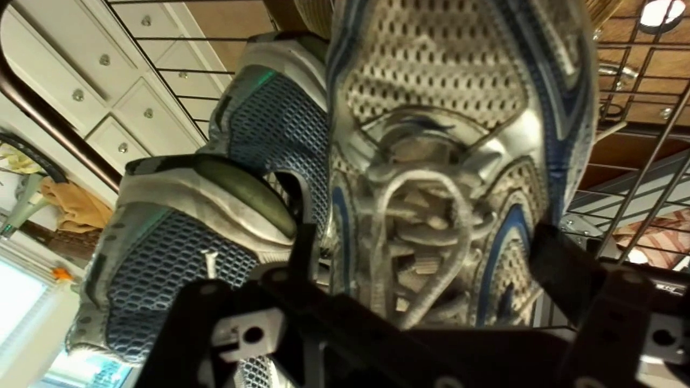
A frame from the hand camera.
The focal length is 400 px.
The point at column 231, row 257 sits 19.4 cm from the camera.
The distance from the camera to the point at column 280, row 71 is 22.8 cm.
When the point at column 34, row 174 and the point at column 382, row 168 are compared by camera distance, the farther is the point at column 34, row 174.
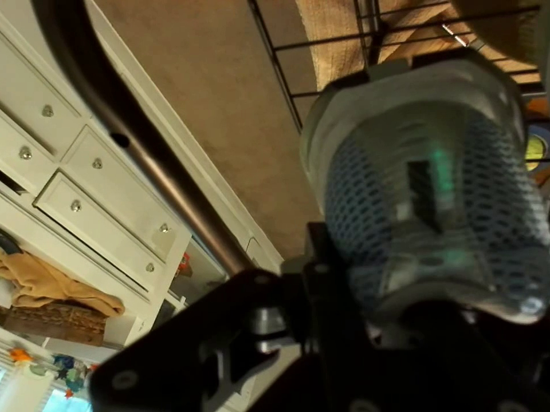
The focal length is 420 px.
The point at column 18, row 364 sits 166.0 cm from the camera.
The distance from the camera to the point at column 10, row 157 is 120.0 cm.
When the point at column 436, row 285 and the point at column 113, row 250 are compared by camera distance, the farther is the point at column 113, row 250.
